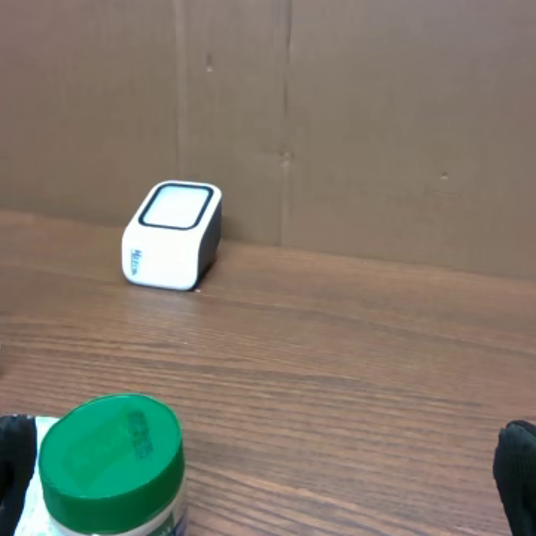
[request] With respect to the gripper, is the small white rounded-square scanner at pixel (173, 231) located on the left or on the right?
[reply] left
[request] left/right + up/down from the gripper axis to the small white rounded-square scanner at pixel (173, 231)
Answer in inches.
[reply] left: 4.1 in / down: 4.4 in
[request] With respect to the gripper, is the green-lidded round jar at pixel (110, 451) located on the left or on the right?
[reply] left
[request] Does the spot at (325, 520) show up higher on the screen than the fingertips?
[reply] no
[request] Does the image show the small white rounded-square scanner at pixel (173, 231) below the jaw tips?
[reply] no
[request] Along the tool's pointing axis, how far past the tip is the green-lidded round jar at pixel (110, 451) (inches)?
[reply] about 3.7 in
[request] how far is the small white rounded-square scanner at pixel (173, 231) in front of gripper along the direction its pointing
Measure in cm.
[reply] about 42.0 cm
